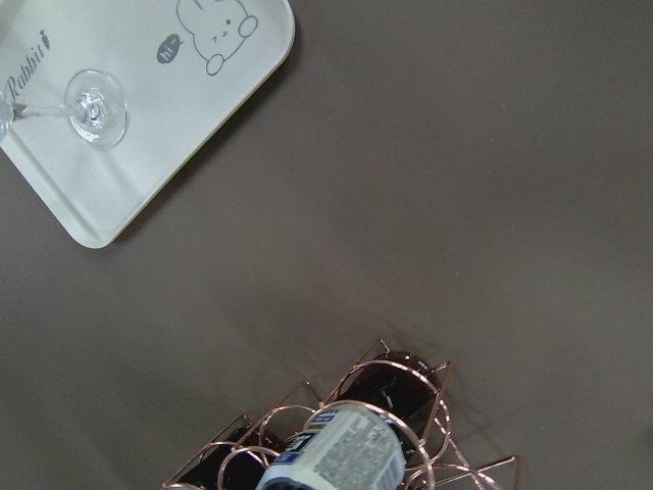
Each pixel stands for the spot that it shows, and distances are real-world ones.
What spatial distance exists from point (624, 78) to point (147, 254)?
41.3 cm

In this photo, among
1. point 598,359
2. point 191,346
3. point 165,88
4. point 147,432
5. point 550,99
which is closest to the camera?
point 550,99

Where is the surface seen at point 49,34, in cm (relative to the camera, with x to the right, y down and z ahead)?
(-25.2, -19.0, 42.5)

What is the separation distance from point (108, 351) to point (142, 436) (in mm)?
105

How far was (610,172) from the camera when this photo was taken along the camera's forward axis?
0.314 m

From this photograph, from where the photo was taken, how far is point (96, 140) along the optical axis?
439mm

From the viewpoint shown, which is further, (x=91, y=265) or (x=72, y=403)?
(x=72, y=403)

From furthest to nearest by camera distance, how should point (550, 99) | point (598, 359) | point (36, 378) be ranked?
point (36, 378) → point (598, 359) → point (550, 99)

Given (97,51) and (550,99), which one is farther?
(97,51)

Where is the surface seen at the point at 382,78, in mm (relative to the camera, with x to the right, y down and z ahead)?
(40, -121, 345)

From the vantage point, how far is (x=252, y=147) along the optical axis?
0.393 meters

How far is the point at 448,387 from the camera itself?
15.45 inches

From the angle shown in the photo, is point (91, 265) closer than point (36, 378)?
Yes

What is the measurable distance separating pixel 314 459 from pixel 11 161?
44.4 cm

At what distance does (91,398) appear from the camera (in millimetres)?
537

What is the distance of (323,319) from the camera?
0.413 metres

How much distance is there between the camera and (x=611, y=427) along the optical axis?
0.357 metres

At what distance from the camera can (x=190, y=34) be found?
0.382m

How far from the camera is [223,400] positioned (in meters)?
0.475

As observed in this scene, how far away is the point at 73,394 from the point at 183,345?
18.0 centimetres

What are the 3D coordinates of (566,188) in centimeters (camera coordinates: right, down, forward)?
(16.5, -3.8, 32.5)

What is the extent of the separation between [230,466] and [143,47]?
36.0 centimetres

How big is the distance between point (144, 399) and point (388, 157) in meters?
0.371
